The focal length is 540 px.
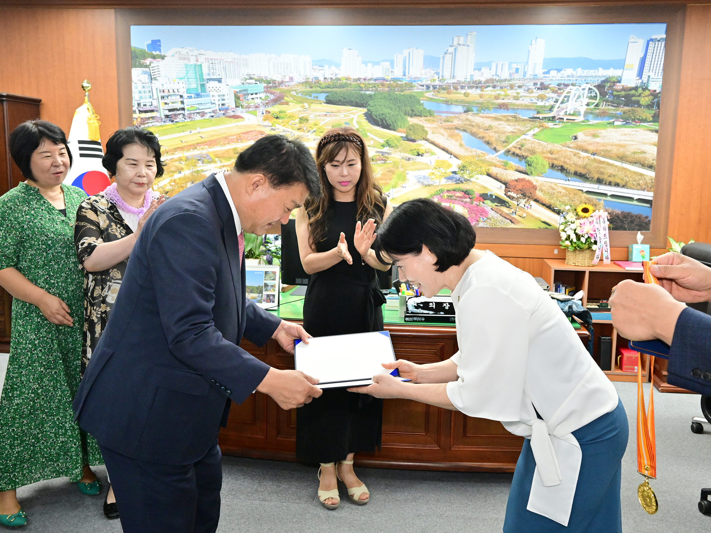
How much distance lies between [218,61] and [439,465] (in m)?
4.42

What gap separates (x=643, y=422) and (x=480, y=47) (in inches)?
173

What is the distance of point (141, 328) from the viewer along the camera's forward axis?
4.81 ft

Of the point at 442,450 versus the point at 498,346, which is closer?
the point at 498,346

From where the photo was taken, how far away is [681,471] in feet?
10.1

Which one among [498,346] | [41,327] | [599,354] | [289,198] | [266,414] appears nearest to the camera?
[498,346]

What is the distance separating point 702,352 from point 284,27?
5259 mm

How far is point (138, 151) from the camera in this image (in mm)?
2495

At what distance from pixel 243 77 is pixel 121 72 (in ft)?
3.99

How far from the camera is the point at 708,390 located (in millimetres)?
785

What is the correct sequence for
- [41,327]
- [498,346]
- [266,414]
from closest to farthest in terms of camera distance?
[498,346] < [41,327] < [266,414]

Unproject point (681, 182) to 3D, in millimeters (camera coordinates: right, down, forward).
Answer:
(2992, -769, 4827)

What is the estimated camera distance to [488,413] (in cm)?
136

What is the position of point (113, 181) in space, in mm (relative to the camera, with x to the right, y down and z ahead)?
(-1243, -440, 2823)

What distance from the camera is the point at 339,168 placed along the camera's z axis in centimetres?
261

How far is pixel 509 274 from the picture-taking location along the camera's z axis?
1.41 metres

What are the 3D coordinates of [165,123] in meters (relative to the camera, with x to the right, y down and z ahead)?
(-1.93, -1.47, 5.57)

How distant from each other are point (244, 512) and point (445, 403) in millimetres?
1626

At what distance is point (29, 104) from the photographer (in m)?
5.36

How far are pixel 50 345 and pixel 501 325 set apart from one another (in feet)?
7.22

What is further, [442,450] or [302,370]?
[442,450]

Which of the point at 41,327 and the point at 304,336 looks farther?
the point at 41,327

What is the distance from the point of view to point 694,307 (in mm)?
3704
